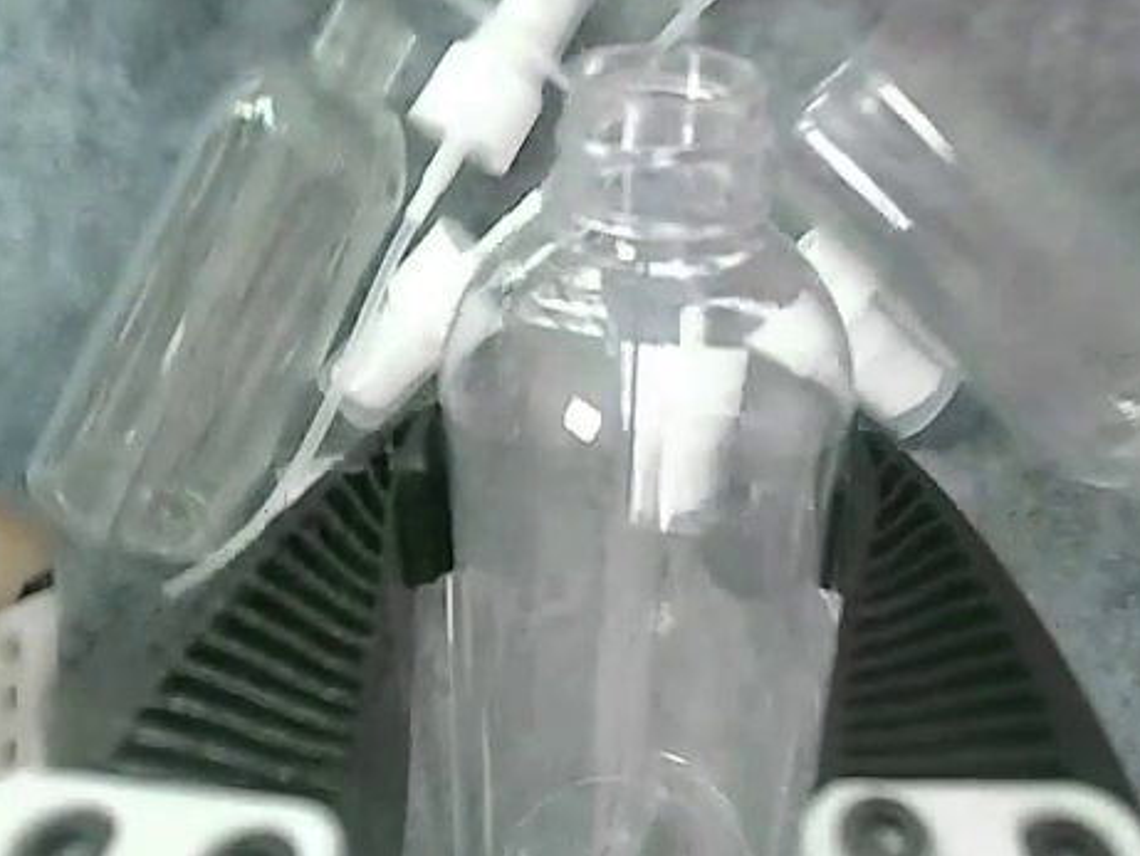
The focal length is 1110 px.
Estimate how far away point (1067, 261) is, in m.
0.230
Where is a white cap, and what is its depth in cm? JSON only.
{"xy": [480, 105], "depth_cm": 22.4}
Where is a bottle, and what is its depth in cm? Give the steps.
Location: (194, 372)
Edges: (151, 222), (340, 319)
Size in pixels = sqrt((340 - 151)**2 + (319 - 222)**2) = 212 px
Real size ~ 4.9 cm
Depth = focal length * real size / size in pixels = 1110 * 4.9 / 212 = 25.7 cm
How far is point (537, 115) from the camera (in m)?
0.240
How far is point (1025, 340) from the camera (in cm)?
23.0
